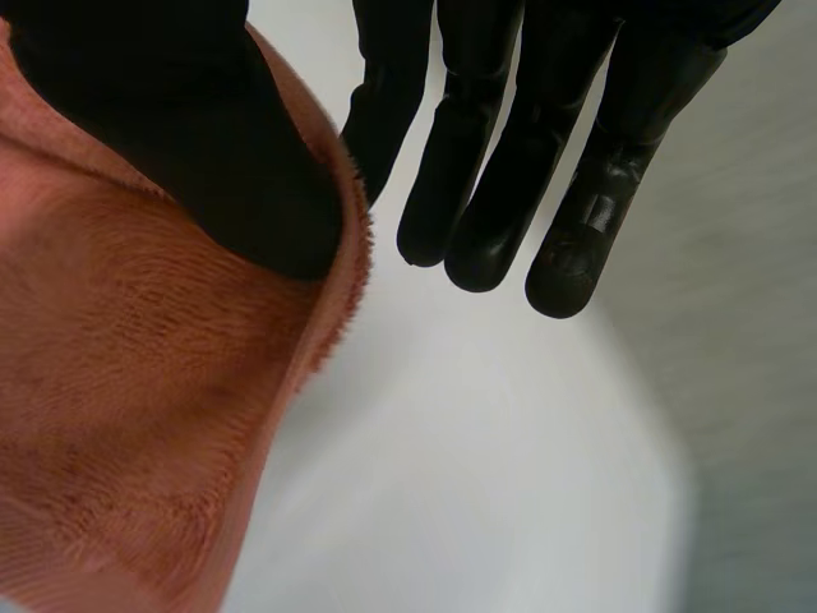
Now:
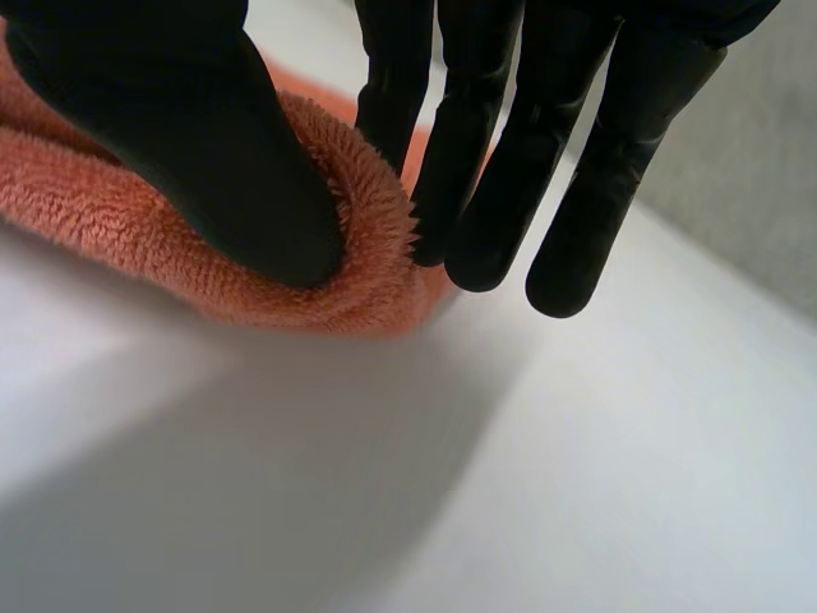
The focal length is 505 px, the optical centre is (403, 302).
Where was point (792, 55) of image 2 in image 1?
[696, 147]
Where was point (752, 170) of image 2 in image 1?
[634, 231]
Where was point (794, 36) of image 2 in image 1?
[704, 131]
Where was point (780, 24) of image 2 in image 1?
[697, 116]
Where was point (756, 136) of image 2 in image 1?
[647, 203]
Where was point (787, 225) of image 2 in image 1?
[642, 287]
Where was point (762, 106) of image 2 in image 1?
[661, 180]
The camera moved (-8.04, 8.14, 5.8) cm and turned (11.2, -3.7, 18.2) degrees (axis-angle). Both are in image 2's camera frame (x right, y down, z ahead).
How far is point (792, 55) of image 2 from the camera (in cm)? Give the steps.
In image 1: (696, 147)
Lens distortion: small
With the camera's turn undone = (696, 147) rotated by (-11.2, 3.7, -18.2) degrees = (675, 159)
Parallax in x = 675 - 792 = -117 px
Pixels from centre = 675 - 403 = 272 px
Depth = (focal length * move right - pixels from centre * move ahead) / parallax = (505 * (-8.04) - 272 * 5.8) / (-117) = (-4060.2 - 1577.6) / (-117) = -5637.8 / (-117) = 48.2 cm
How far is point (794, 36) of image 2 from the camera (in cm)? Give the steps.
In image 1: (704, 131)
Lens distortion: small
With the camera's turn undone = (704, 131) rotated by (-11.2, 3.7, -18.2) degrees = (676, 143)
Parallax in x = 676 - 794 = -118 px
Pixels from centre = 676 - 403 = 273 px
Depth = (focal length * move right - pixels from centre * move ahead) / parallax = (505 * (-8.04) - 273 * 5.8) / (-118) = (-4060.2 - 1583.4) / (-118) = -5643.6 / (-118) = 47.8 cm
